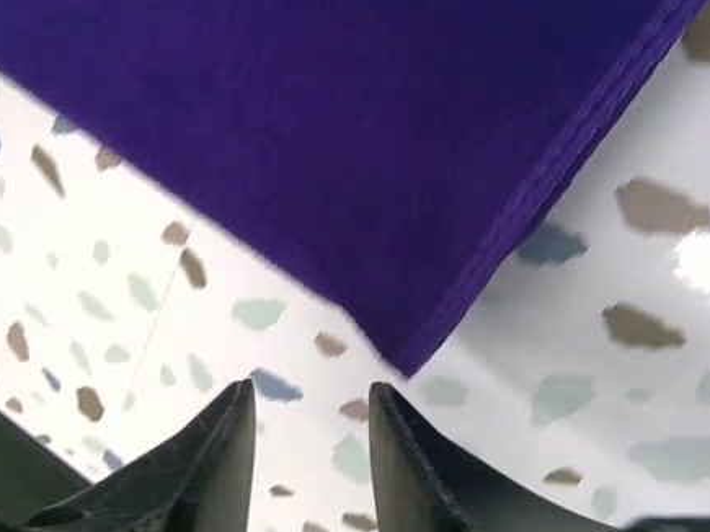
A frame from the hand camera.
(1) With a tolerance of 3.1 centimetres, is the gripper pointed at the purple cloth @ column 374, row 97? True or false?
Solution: False
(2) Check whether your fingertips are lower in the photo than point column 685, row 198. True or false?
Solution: True
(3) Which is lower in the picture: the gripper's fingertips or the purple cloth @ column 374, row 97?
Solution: The gripper's fingertips
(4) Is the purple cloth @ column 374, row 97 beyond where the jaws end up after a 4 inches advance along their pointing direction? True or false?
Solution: False
